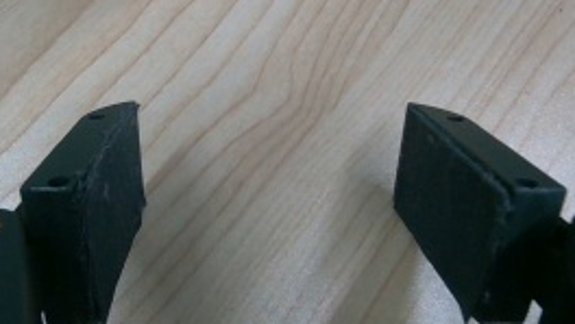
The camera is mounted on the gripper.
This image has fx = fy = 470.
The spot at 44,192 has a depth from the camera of 2.5 in.
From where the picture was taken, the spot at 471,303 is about 2.9 in away.
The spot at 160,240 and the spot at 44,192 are 1.6 in apart.
